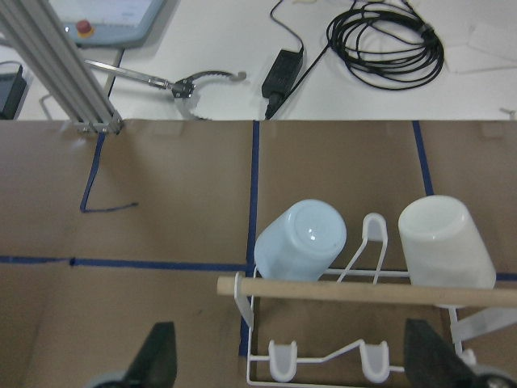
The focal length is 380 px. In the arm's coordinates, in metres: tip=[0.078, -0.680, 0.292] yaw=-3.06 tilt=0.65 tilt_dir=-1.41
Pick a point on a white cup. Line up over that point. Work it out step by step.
White cup: at (295, 250)
Spot straight below the gripper: (291, 382)
Error right in the image ~ 0.009 m
Error up in the image ~ 0.089 m
Image right, in the arm's axes = (cos(yaw), sin(yaw)) = (cos(-3.06), sin(-3.06)) = (-0.997, -0.082)
Image up, in the arm's axes = (-sin(yaw), cos(yaw)) = (0.082, -0.997)
Move = error right * image right + error up * image up = 0.009 * (-0.997, -0.082) + 0.089 * (0.082, -0.997) = (-0.002, -0.089) m
New position = tip + move = (0.078, -0.680) + (-0.002, -0.089) = (0.076, -0.769) m
Distance to move = sqrt((-0.002)**2 + (-0.089)**2) = 0.089 m
Lined up to begin with (within 0.02 m)? 0.089 >= 0.02, so no
